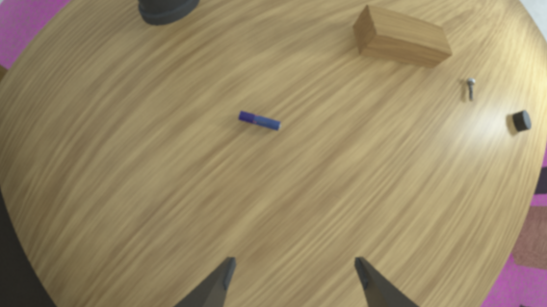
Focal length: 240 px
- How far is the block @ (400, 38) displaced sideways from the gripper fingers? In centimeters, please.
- 12.8 cm to the right or so.
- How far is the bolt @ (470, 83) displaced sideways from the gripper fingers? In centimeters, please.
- 30.2 cm to the right or so.
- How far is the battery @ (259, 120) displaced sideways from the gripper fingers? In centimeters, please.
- 3.5 cm to the left or so.
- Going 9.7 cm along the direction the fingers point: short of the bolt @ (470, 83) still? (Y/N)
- Y
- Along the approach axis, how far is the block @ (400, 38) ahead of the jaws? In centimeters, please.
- Roughly 14.2 cm.
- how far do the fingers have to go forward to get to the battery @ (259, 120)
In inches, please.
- 4.5 in along the approach axis.
